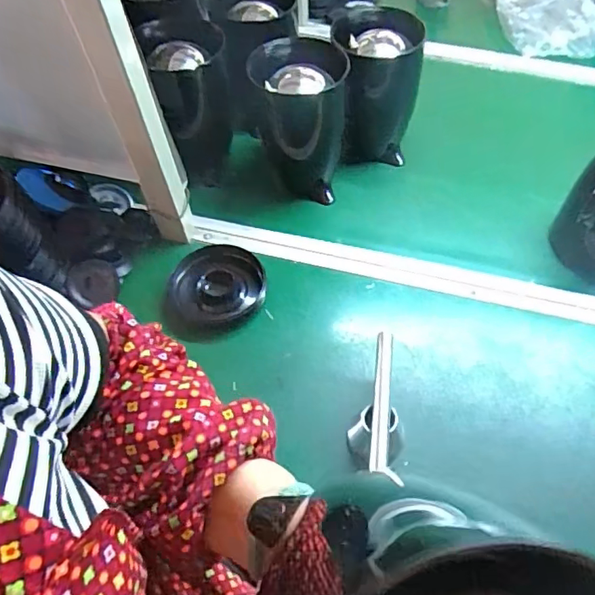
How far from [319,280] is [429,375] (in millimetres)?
198

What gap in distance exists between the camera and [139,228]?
764 mm

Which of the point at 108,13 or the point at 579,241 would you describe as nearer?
the point at 108,13

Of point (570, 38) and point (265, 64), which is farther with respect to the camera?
point (570, 38)

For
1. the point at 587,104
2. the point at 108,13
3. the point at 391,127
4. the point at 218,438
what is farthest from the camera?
the point at 587,104

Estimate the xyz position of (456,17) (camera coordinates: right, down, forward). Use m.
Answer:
(0.346, -0.598, 1.109)

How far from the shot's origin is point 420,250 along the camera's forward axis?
714 mm

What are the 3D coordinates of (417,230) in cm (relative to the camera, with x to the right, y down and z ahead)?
(17.3, -9.5, 72.5)

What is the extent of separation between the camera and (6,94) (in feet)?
2.169

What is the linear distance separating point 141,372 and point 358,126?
552mm

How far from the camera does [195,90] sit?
2.307 ft

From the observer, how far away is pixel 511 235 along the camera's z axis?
2.367ft

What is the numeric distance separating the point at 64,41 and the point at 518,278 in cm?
59.6

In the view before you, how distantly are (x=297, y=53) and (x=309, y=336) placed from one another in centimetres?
37.1

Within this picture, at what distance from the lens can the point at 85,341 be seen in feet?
1.113

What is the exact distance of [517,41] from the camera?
3.280ft

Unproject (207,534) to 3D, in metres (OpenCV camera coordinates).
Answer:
(-0.058, 0.156, 0.337)

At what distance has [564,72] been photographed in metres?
0.966

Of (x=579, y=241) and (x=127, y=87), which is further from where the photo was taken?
(x=579, y=241)

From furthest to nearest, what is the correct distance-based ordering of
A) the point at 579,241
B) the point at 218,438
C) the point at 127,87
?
the point at 579,241 → the point at 127,87 → the point at 218,438

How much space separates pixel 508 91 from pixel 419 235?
0.451 m

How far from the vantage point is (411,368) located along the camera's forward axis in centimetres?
61.5

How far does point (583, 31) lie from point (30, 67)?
93.8 cm
